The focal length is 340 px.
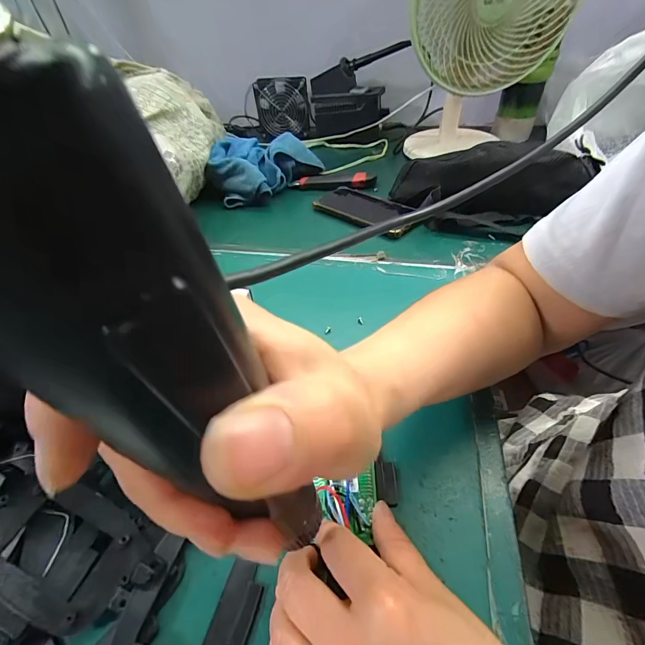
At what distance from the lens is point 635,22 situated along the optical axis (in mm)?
635

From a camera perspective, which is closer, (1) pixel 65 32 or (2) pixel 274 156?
(2) pixel 274 156

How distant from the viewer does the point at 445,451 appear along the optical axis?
0.833ft

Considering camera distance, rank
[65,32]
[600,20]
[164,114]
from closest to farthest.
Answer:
[164,114] → [600,20] → [65,32]

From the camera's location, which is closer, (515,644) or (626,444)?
(515,644)

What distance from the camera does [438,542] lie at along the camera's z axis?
0.214 metres

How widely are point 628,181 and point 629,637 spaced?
0.294 m

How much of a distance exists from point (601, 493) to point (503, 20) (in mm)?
625

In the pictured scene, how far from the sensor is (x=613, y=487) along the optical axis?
23.1 cm

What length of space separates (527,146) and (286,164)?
1.263ft

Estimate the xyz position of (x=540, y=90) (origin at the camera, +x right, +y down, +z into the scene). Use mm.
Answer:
(438, -468, 685)

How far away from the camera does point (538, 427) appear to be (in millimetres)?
419

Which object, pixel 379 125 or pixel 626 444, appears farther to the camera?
pixel 379 125

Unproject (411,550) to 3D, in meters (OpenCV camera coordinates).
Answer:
(0.050, 0.128, 0.192)

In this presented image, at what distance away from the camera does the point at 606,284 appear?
21.5 cm

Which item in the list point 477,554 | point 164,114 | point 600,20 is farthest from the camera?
point 600,20

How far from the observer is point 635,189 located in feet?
0.626

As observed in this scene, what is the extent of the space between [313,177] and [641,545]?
2.035ft

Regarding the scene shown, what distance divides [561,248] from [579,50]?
27.69 inches

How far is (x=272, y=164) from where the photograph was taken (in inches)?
23.65

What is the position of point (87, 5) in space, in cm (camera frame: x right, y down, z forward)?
(-57.8, -78.1, 83.8)

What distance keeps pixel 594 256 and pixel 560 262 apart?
0.69 inches

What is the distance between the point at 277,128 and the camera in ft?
2.802
